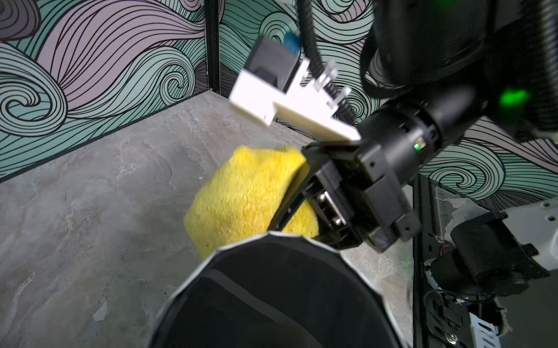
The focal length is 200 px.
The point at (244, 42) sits 23.9 in from the camera.
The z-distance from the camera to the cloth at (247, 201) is 5.0 in.
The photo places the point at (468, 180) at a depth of 20.6 in.
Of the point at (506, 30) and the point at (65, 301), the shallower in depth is the point at (506, 30).
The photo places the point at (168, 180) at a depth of 16.3 in.
